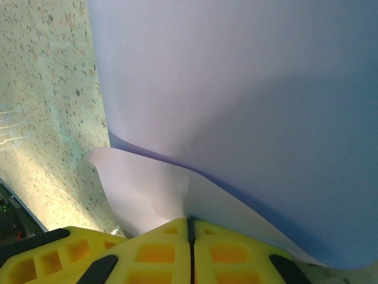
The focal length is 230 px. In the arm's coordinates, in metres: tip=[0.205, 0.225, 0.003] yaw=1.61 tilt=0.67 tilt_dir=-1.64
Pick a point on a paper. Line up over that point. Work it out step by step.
Paper: at (236, 89)
Where the gripper would land: (194, 229)
Gap right in the image ≈ 0.015 m
Gap up in the image ≈ 0.057 m
Image right, in the arm's axes = (cos(yaw), sin(yaw)) = (cos(1.61), sin(1.61)) = (-0.039, 0.999)
Image up, in the arm's axes = (-sin(yaw), cos(yaw)) = (-0.999, -0.039)
Move = gap right * image right + gap up * image up = 0.015 * (-0.039, 0.999) + 0.057 * (-0.999, -0.039) = (-0.058, 0.013) m
New position = tip + move = (0.205, 0.225) + (-0.058, 0.013) = (0.147, 0.238) m
Length of the move = sqrt((-0.058)^2 + 0.013^2) = 0.059 m
Lined up already (within 0.02 m)? 0.059 >= 0.02, so no
